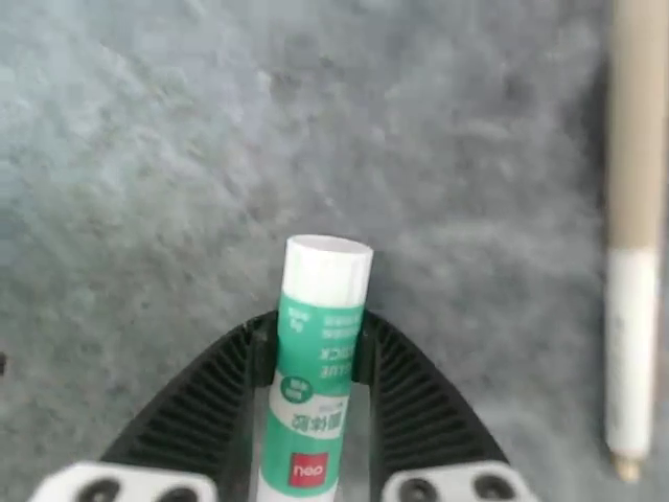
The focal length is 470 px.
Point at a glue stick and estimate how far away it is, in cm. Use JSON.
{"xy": [319, 346], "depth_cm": 11.1}
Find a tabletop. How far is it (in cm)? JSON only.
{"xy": [137, 157], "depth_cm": 11.0}
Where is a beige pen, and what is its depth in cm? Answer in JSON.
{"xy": [632, 209], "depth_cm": 10.8}
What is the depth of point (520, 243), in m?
0.115
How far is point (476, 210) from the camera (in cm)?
11.2
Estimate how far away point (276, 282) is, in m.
0.120
